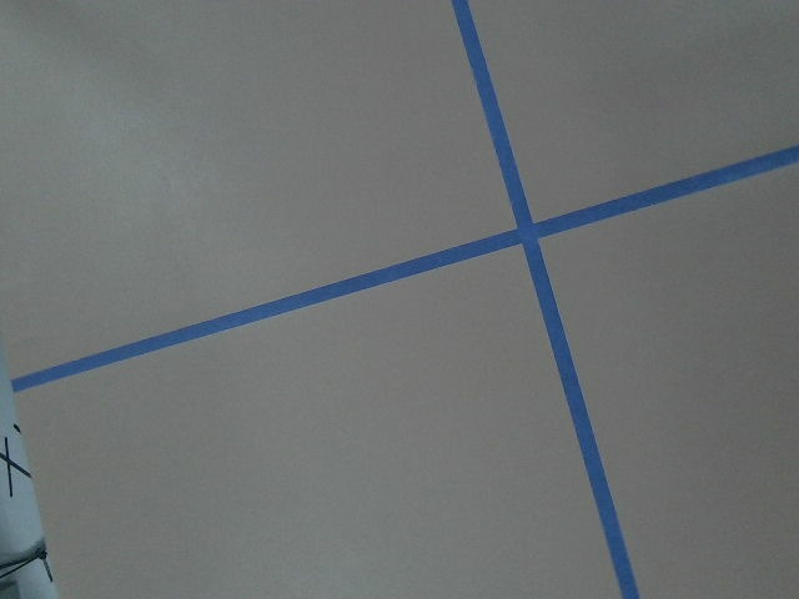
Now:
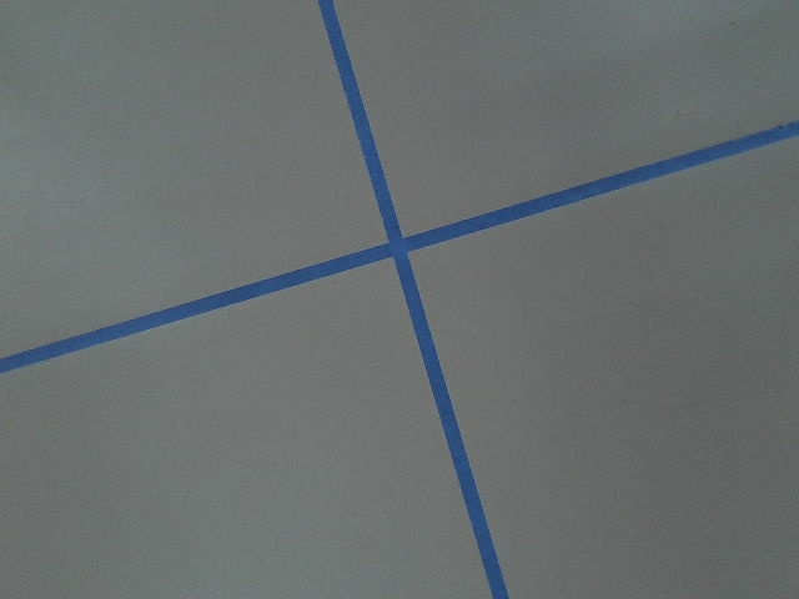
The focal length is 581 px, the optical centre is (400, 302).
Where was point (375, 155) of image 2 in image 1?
[502, 135]
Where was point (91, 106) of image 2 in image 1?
[214, 93]
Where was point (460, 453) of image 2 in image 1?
[592, 452]
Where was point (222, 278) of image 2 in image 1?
[344, 266]
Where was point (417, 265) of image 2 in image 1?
[547, 252]
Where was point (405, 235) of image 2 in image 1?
[534, 221]
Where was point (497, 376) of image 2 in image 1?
[635, 372]
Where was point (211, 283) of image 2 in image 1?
[333, 271]
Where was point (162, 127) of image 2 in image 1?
[283, 112]
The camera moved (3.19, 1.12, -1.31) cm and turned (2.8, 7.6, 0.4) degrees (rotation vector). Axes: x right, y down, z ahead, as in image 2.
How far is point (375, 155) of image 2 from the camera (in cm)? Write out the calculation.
Same point in image 1: (502, 135)
Lens distortion: small
Corrected for the turn = (502, 135) rotated by (-2.8, -7.6, -0.4) degrees = (422, 167)
Parallax in x = 422 - 375 = 47 px
Pixels from centre = 422 - 400 = 22 px
Depth = (focal length · move right - pixels from centre · move ahead) / parallax = (581 · 3.19 - 22 · (-1.31)) / 47 = (1853.39 - (-28.82)) / 47 = 1882.21 / 47 = 40.0 cm
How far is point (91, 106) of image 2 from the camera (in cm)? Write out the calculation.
Same point in image 1: (214, 93)
Lens distortion: small
Corrected for the turn = (214, 93) rotated by (-2.8, -7.6, -0.4) degrees = (127, 116)
Parallax in x = 127 - 91 = 36 px
Pixels from centre = 127 - 400 = -273 px
Depth = (focal length · move right - pixels from centre · move ahead) / parallax = (581 · 3.19 - (-273) · (-1.31)) / 36 = (1853.39 - 357.63) / 36 = 1495.76 / 36 = 41.5 cm
